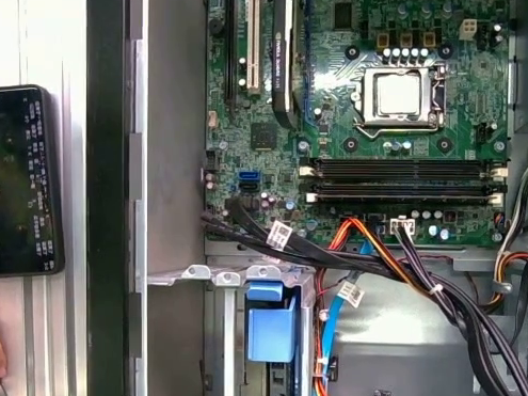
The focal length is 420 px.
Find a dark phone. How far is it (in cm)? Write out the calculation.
Pixel: (20, 242)
Opposite edges: (20, 85), (20, 275)
Apparent size = 275 - 85 = 190 px
Physical size ~ 16.6 cm
Depth = focal length * physical size / apparent size = 420 * 16.6 / 190 = 36.7 cm
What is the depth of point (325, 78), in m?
0.343
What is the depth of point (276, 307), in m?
0.213
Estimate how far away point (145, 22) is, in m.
0.198
